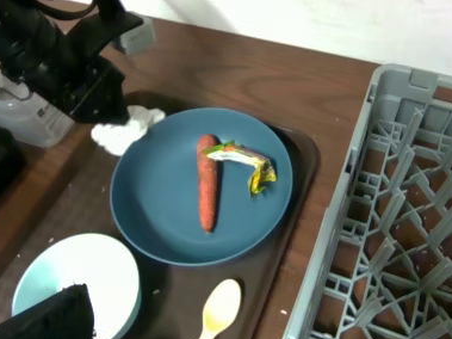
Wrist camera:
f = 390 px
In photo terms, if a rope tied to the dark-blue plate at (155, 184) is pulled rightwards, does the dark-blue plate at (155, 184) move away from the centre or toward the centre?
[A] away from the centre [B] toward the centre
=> B
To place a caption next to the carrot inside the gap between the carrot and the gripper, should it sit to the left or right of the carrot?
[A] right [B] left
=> A
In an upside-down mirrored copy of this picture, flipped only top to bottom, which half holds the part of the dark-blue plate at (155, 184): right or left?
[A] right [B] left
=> B
